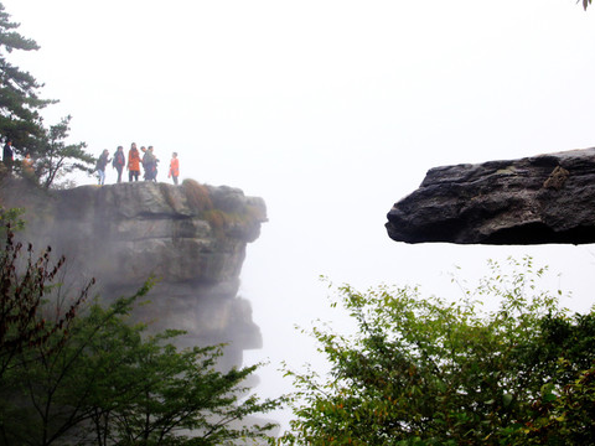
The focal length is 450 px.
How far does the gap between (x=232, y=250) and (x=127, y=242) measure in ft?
22.3

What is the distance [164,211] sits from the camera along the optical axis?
25.8 m

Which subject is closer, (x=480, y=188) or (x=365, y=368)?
(x=480, y=188)

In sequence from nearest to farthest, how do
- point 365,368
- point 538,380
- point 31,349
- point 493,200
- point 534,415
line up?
point 534,415 → point 493,200 → point 538,380 → point 365,368 → point 31,349

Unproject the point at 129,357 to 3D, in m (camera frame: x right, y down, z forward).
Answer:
(-4.15, 3.32, 11.08)

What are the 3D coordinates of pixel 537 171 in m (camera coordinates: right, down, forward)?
(2.88, -0.62, 5.56)

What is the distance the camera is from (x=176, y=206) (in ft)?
86.0

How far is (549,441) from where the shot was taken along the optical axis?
151 inches

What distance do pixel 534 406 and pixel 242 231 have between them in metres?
25.8

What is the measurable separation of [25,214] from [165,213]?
23.1 feet

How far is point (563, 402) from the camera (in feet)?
12.8

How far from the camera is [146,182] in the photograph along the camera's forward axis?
25894 mm

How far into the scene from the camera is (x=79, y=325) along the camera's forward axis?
1129cm

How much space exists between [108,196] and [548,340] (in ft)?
77.4

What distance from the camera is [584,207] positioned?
198 inches

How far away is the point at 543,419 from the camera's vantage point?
3.92 meters

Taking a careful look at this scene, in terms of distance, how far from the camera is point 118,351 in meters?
10.9

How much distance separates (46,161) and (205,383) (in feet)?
59.6

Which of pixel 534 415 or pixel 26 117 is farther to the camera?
pixel 26 117

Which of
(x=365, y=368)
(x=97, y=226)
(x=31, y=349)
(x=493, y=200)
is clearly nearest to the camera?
(x=493, y=200)

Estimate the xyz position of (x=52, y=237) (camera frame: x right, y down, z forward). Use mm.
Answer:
(-13423, 778, 24438)

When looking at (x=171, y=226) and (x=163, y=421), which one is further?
(x=171, y=226)

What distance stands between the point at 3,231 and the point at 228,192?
16826 millimetres
